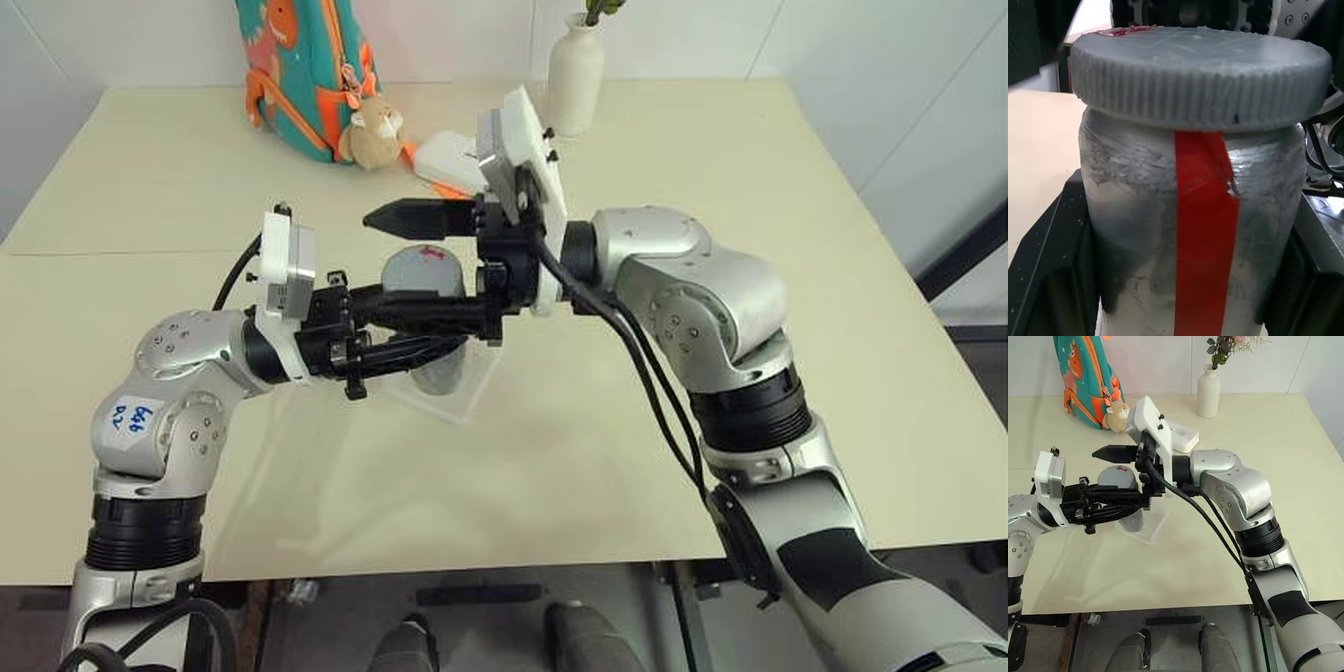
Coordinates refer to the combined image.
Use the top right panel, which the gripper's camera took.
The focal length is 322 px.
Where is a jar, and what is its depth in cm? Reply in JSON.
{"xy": [1191, 223], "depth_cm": 5.6}
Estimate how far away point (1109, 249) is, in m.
0.064
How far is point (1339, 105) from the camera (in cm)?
25.9
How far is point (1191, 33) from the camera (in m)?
0.071
